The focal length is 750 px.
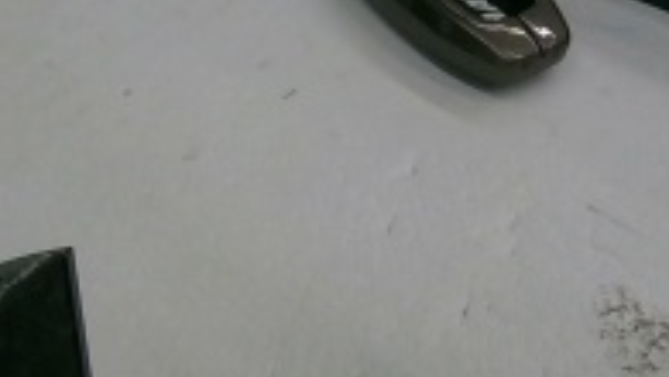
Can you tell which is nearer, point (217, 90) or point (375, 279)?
point (375, 279)

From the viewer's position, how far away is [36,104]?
0.203 m

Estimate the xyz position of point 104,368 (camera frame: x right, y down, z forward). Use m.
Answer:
(-0.046, 0.036, 0.149)

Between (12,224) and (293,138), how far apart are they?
7.0 cm

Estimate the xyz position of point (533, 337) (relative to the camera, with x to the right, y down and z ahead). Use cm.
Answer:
(4.1, 3.1, 15.0)

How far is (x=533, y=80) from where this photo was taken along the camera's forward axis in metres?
0.204

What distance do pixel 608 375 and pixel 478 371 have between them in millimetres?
26

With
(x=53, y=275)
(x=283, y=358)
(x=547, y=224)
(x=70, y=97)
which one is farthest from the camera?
(x=70, y=97)

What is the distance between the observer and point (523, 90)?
0.659 ft

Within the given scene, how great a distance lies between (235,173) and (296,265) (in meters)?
0.032

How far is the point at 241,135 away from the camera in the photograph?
19.2 centimetres

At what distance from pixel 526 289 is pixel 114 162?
10.3cm

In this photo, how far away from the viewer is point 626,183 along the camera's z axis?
17.8cm

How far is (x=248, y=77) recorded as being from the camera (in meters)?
0.207

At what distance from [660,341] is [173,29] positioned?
15.6 cm

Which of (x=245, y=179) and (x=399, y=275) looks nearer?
(x=399, y=275)

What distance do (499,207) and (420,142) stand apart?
0.028m

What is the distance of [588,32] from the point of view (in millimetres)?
216

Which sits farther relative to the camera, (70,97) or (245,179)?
(70,97)

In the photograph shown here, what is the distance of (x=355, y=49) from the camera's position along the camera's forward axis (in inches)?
8.44

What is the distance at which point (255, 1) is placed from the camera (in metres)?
0.230

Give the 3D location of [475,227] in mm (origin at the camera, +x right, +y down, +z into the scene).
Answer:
(32, 9, 170)

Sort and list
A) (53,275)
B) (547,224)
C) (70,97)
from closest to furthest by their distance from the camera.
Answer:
(53,275), (547,224), (70,97)
